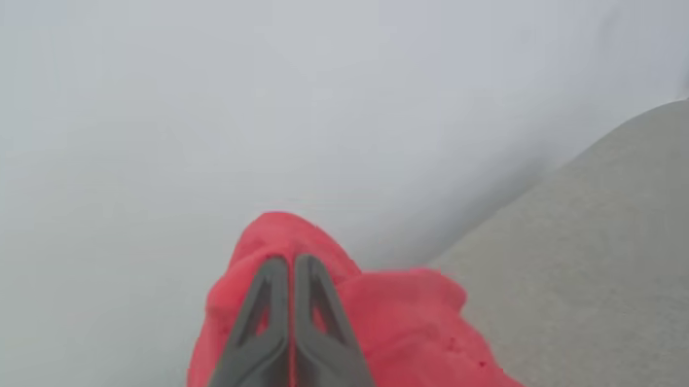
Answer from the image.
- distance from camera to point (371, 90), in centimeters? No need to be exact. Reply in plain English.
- The camera sees point (371, 90) at a depth of 42 cm.
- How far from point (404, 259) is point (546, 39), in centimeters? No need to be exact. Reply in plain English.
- The vector from point (546, 39) to point (404, 259) has a length of 28 cm.
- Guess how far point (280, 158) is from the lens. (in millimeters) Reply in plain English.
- The range from the camera to point (280, 158) is 393 mm.
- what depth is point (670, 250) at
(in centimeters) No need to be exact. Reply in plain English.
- In camera coordinates, point (670, 250) has a depth of 40 cm.
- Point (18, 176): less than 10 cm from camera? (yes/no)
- No.
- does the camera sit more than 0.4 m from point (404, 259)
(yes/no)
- Yes.
